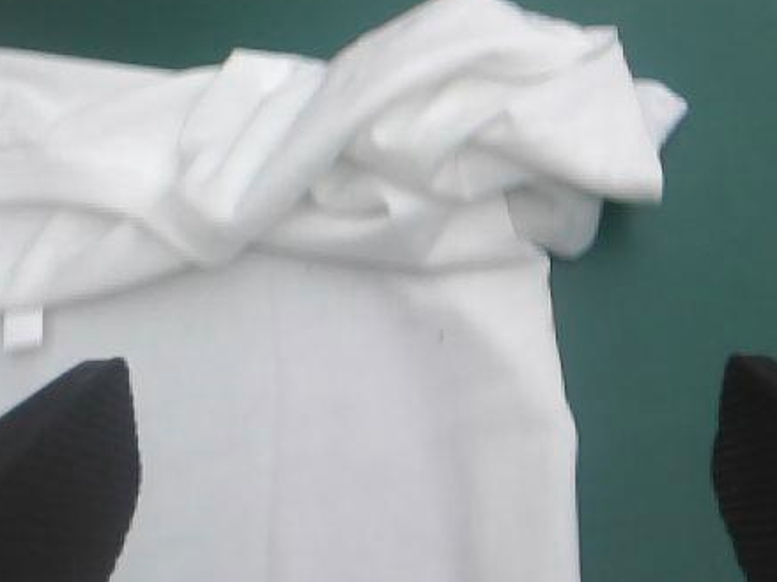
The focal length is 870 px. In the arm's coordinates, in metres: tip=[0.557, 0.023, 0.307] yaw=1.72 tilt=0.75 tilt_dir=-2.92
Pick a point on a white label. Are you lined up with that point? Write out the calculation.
White label: at (22, 331)
Where the gripper would land if it went straight down: (448, 500)
Error right in the image ≈ -0.174 m
Error up in the image ≈ 0.064 m
Image right, in the arm's axes = (cos(yaw), sin(yaw)) = (cos(1.72), sin(1.72)) = (-0.149, 0.989)
Image up, in the arm's axes = (-sin(yaw), cos(yaw)) = (-0.989, -0.149)
Move = error right * image right + error up * image up = -0.174 * (-0.149, 0.989) + 0.064 * (-0.989, -0.149) = (-0.037, -0.182) m
Goal = tip + move = (0.557, 0.023) + (-0.037, -0.182) = (0.520, -0.159) m
Length of the move = sqrt((-0.037)^2 + (-0.182)^2) = 0.186 m
Lined up (within 0.02 m)? 0.186 >= 0.02, so no
